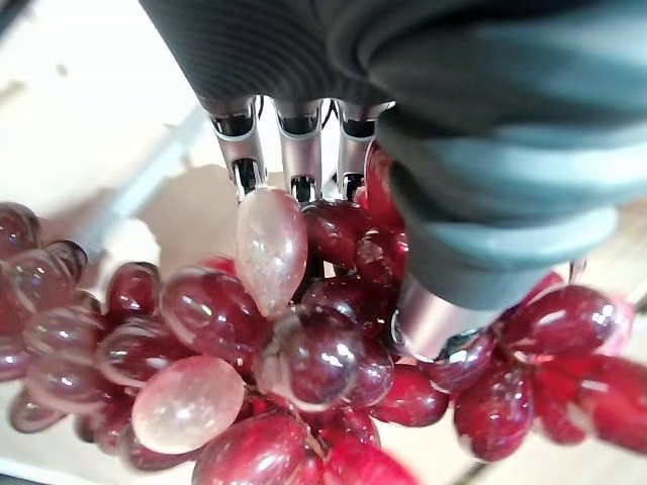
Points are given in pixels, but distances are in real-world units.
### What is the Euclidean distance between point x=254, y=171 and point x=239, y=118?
Straight line: 2.7 centimetres.

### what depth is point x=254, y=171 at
Maybe 13.1 centimetres.

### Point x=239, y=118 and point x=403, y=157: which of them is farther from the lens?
Point x=239, y=118, by depth.

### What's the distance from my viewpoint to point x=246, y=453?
Depth: 7.6 centimetres.

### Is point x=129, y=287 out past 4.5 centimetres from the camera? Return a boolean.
true

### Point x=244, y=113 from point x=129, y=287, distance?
6.7 centimetres

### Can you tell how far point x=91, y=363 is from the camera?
Roughly 8.7 centimetres.

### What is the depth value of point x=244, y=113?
It's roughly 10.5 centimetres from the lens.

